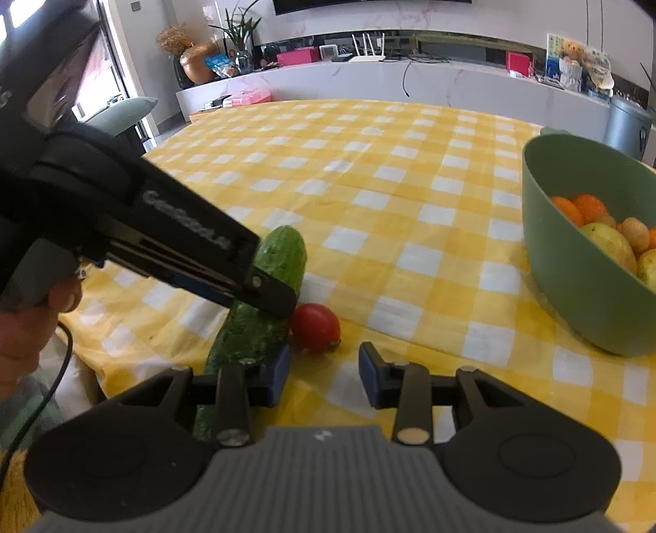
> To get the green bowl located at (574, 262) out of the picture by the shortest sideways route, do I slide it left or right?
1. right 2. left
1.
> Suppose the picture is shown in a mirror. Does the green bowl located at (574, 262) then appear on the left?
1. yes 2. no
1.
